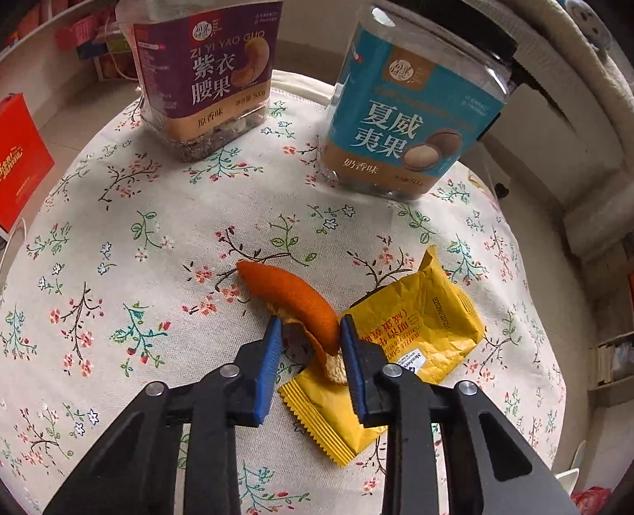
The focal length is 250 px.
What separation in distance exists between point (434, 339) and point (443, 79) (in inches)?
5.68

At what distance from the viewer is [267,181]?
16.7 cm

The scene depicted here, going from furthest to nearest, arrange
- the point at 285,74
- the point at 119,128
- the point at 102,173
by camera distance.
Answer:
the point at 285,74 > the point at 119,128 > the point at 102,173

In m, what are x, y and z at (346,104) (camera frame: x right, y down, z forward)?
(0.017, -0.086, 0.123)

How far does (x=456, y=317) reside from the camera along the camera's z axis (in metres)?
0.132

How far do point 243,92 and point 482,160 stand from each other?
65.4cm

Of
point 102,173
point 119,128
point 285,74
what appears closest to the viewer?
point 102,173

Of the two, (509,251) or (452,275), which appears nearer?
(452,275)

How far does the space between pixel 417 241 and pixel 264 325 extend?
0.404 feet

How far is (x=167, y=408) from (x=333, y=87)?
0.943ft

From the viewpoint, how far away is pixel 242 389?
0.071 m

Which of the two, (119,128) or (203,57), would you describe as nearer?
(203,57)

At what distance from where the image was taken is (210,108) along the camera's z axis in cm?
13.5

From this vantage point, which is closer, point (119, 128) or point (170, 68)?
point (170, 68)

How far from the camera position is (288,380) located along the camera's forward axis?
12.2 cm

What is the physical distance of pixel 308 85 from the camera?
218 mm

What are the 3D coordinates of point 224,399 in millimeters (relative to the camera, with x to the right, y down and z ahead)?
(-27, 42, 63)

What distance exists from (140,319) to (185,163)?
0.377 feet

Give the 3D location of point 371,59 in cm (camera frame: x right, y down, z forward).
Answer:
(2.7, -9.7, 9.3)

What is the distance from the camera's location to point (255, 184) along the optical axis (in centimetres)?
16.4

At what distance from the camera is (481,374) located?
0.493 feet

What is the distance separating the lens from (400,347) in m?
0.132

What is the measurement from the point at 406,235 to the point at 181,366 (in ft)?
0.555
